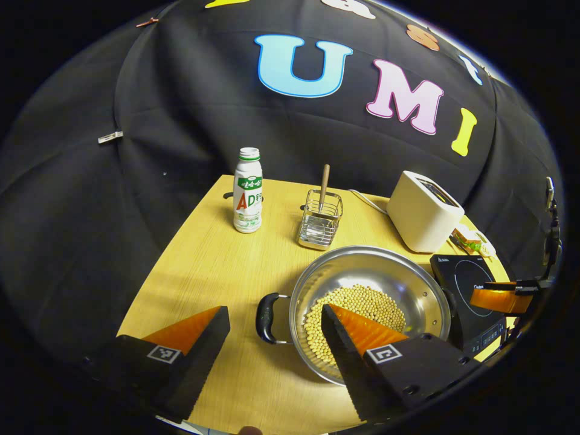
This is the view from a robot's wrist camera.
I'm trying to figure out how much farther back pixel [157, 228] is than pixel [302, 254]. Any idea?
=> About 27 centimeters.
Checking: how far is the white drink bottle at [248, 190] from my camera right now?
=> About 35 centimeters.
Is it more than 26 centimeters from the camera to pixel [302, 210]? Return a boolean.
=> True
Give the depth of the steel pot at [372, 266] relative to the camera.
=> About 32 centimeters.
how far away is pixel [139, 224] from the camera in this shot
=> About 58 centimeters.
